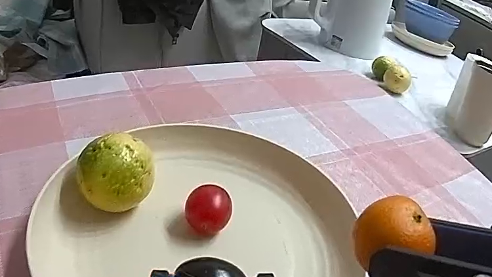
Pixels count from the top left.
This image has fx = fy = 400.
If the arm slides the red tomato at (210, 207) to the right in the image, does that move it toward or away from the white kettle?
Toward.
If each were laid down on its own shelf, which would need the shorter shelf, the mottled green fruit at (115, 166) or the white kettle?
The mottled green fruit.
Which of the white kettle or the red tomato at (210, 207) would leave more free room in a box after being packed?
The red tomato.
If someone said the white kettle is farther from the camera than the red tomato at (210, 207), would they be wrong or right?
Right.
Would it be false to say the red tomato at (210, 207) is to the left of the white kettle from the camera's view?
No.
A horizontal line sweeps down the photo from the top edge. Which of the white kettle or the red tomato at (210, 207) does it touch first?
The white kettle.
